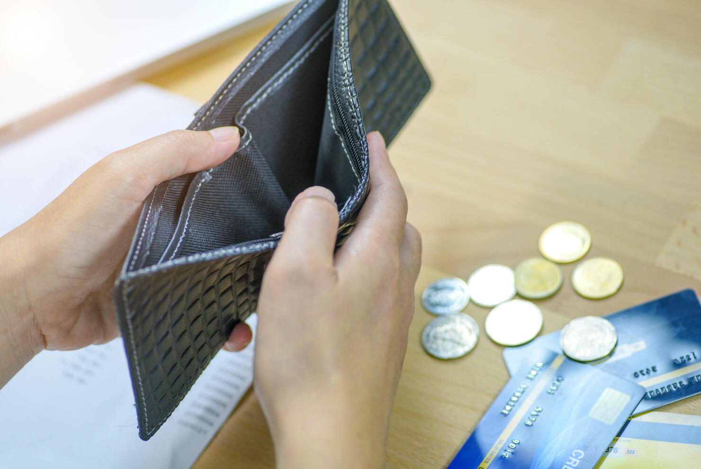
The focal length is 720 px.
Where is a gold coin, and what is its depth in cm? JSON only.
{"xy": [564, 242], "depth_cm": 26.9}
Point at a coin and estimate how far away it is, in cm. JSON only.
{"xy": [450, 335], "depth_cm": 25.4}
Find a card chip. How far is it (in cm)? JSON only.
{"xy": [609, 406], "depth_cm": 22.3}
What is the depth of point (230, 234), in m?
0.231
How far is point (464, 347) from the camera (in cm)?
25.1
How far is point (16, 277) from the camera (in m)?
0.241
